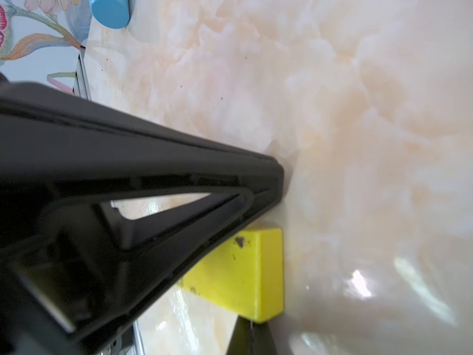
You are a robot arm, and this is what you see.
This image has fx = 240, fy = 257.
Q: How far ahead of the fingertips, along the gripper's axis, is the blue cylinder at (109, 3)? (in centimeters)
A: Roughly 17.9 cm ahead of the tips.
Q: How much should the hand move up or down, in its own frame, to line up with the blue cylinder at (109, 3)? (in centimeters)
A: Move the gripper 13.0 cm up.
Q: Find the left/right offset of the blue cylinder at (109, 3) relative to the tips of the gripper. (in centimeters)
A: Just about 12.4 cm to the left.
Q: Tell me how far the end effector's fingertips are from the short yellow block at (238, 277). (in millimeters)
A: It measures 26 mm.
